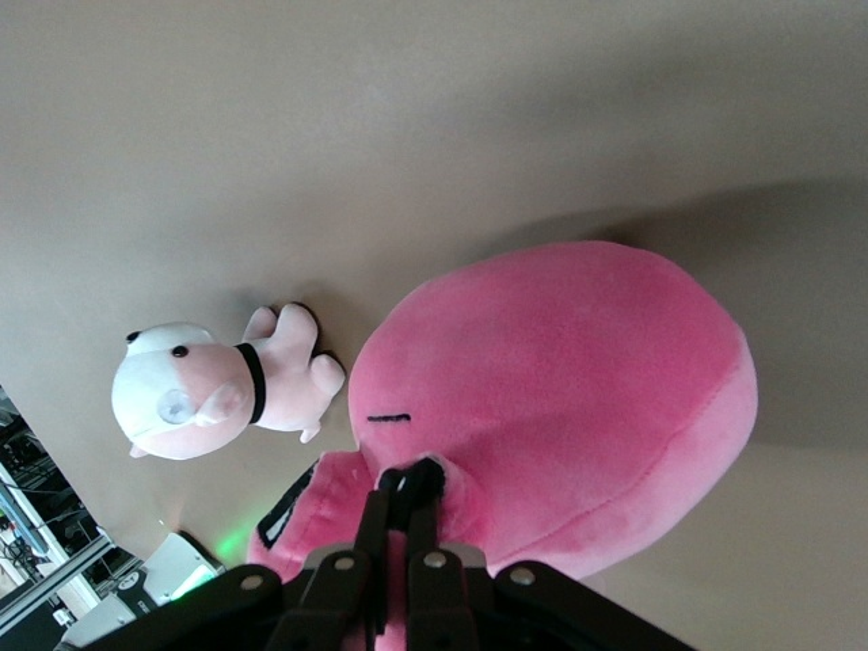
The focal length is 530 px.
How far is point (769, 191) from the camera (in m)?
0.25
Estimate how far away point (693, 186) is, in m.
0.27
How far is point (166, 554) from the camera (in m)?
1.04
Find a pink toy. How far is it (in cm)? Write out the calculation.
Location: (577, 383)
Edges: (350, 411), (756, 408)
Size in pixels = sqrt((756 - 350)**2 + (411 - 408)**2) = 406 px
Actual size ~ 16.6 cm
Distance = focal length * actual size / size in pixels = 530 * 16.6 / 406 = 21.7 cm
